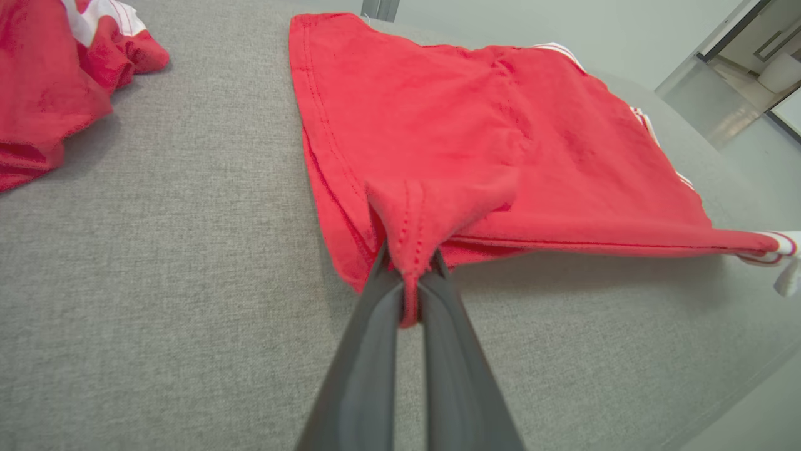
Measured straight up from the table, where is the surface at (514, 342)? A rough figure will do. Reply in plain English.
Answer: Its height is 0.00 m.
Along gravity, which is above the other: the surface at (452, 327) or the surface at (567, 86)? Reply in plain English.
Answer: It's the surface at (452, 327).
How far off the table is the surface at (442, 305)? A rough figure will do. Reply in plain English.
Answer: Its height is 0.10 m.
